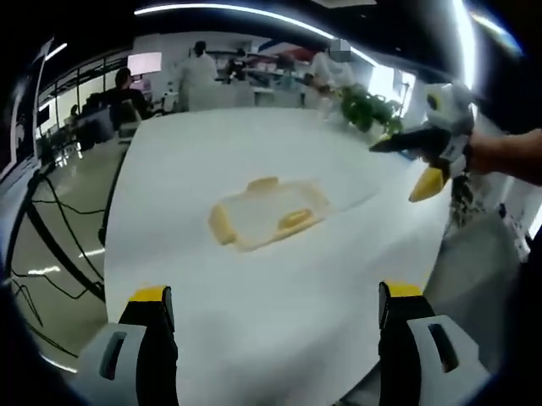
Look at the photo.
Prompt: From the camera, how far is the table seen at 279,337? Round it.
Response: Around 15 cm.

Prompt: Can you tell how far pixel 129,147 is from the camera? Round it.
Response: Around 44 cm.

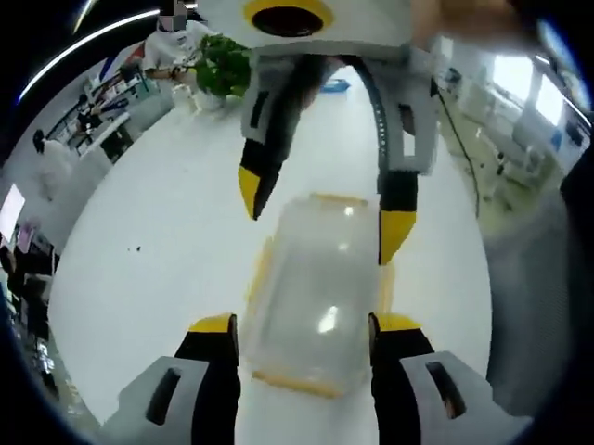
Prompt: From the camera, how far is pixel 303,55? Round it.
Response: Around 8 cm.

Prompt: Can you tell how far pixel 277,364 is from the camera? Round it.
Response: Around 17 cm.

